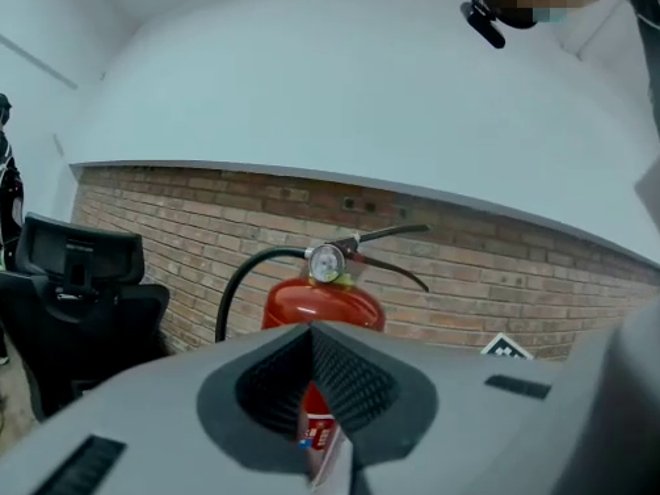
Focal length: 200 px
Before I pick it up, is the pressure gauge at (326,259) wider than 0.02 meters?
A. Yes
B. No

A.

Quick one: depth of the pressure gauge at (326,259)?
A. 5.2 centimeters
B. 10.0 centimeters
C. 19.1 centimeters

C.

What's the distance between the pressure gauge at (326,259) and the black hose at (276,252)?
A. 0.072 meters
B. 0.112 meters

A.

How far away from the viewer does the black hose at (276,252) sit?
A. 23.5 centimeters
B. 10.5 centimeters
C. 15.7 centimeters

A.

